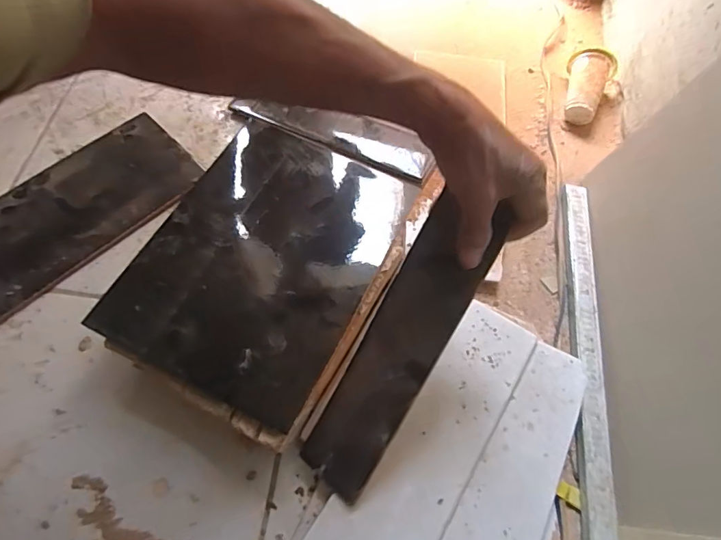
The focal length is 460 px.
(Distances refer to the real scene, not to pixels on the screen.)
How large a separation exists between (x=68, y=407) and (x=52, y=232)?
21.8cm

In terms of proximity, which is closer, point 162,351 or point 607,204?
point 162,351

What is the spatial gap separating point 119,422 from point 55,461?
6.5 cm

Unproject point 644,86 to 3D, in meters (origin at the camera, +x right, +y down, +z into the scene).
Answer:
(0.398, -0.257, 0.648)

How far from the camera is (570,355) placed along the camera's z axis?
51.4 centimetres

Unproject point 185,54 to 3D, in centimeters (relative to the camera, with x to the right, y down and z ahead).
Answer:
(-10.0, -12.3, 26.3)

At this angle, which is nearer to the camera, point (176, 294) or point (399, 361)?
point (399, 361)

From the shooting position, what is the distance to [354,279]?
471 millimetres

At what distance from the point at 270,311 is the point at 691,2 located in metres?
0.63

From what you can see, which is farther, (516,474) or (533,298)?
(533,298)

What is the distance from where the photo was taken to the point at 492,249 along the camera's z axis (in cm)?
38.2

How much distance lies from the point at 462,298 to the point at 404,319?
5.4cm

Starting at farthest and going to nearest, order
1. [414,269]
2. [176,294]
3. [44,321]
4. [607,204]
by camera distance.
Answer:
[607,204], [44,321], [176,294], [414,269]

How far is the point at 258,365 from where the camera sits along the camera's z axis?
428mm

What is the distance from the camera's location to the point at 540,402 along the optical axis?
0.49m

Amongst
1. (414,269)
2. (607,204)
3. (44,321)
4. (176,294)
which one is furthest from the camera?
(607,204)

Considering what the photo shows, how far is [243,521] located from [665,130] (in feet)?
1.98

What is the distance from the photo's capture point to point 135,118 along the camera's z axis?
25.60 inches

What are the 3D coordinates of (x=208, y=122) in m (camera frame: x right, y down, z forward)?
(-0.220, -0.213, 0.666)

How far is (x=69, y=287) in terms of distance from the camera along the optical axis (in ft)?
1.76

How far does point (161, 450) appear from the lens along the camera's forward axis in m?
0.47

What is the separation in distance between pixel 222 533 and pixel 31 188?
1.585 ft

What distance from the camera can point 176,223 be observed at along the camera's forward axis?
0.49 meters
